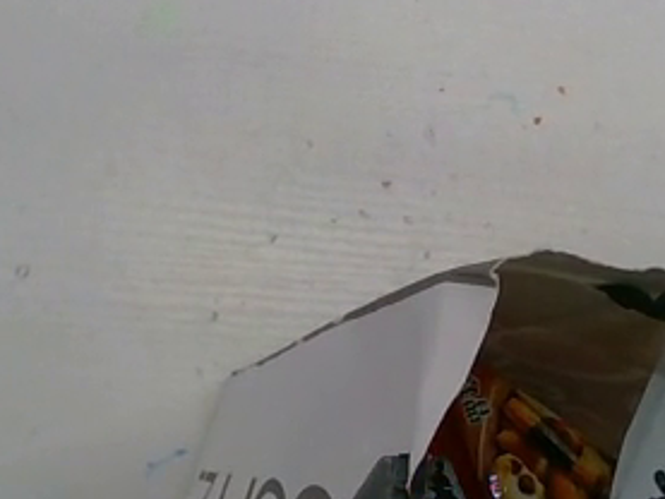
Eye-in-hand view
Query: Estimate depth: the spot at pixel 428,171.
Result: 0.377m
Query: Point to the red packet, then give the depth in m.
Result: 531,469, 0.173m
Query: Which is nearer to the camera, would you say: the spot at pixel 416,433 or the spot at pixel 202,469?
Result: the spot at pixel 416,433
